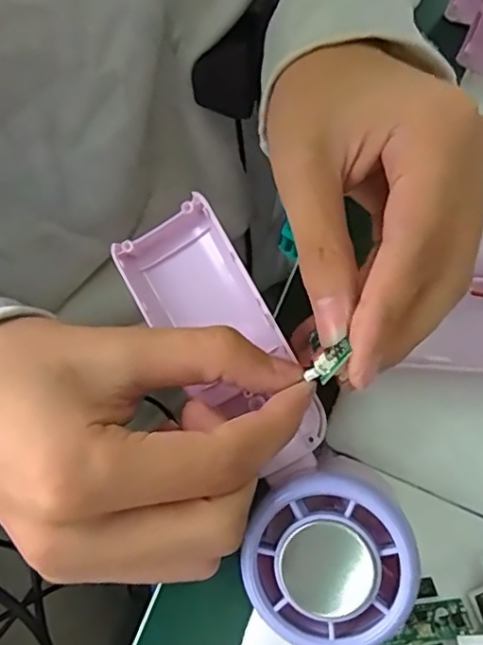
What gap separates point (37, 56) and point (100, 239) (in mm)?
112

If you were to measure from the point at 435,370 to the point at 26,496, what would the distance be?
18.3cm

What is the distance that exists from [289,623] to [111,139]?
225 millimetres

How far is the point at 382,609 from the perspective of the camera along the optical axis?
17.4cm

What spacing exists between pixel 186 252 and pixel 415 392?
0.397 ft

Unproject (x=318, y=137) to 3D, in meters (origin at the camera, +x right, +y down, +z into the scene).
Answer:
(0.027, -0.065, 0.206)

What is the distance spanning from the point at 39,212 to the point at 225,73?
4.55 inches

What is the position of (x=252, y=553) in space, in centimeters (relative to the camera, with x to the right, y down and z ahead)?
(0.4, 7.5, 18.3)

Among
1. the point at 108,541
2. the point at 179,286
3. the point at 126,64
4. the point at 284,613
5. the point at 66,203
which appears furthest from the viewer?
the point at 66,203

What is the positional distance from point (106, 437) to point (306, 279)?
0.306 feet

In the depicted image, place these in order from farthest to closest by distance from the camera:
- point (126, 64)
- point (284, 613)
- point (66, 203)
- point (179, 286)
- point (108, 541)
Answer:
point (66, 203), point (126, 64), point (179, 286), point (284, 613), point (108, 541)

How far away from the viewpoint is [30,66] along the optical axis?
23.3 centimetres

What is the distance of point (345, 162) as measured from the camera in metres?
0.206

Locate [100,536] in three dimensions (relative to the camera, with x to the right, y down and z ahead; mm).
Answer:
(-39, 60, 157)

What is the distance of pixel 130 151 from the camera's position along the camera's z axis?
0.292 metres

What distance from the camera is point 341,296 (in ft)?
0.653

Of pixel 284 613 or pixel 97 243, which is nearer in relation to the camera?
pixel 284 613

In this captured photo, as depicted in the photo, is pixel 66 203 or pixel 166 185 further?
pixel 166 185

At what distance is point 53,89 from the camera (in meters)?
0.247

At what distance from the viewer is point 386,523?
17.5 centimetres

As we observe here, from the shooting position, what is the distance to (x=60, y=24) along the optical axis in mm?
227

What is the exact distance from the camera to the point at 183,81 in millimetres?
296

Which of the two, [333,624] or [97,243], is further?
[97,243]
